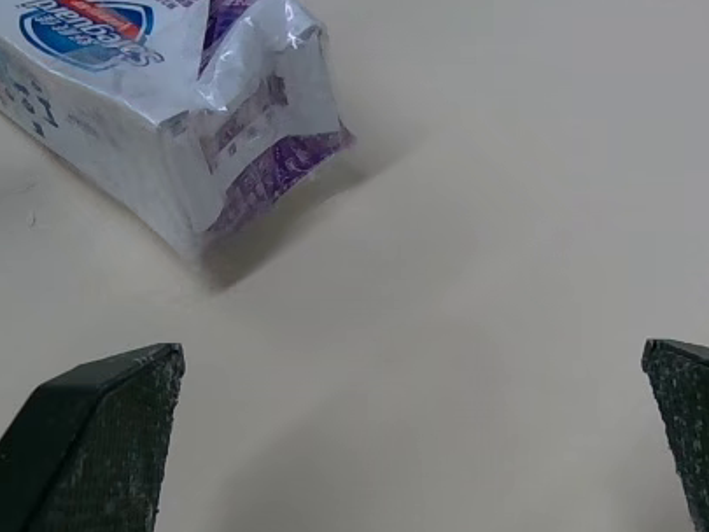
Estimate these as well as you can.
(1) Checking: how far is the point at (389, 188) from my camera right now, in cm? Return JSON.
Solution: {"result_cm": 17.9}
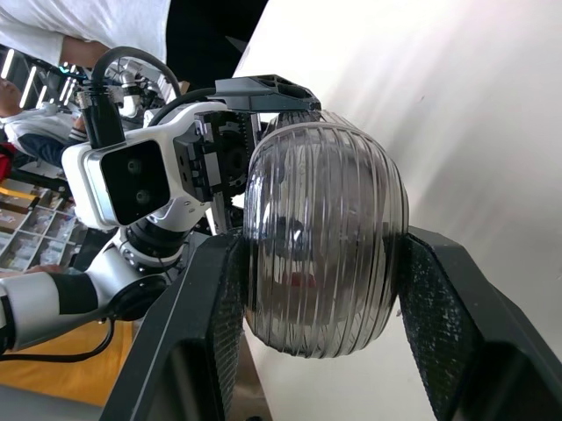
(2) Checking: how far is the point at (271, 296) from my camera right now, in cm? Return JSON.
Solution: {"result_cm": 8.7}
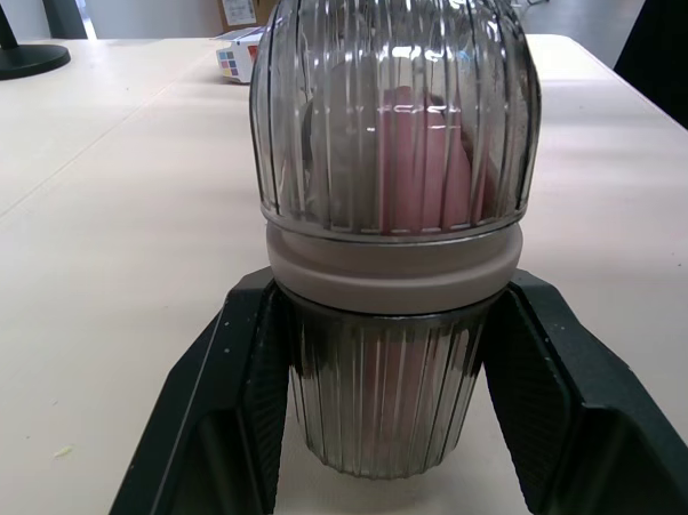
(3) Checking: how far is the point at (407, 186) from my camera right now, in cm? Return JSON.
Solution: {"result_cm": 6.3}
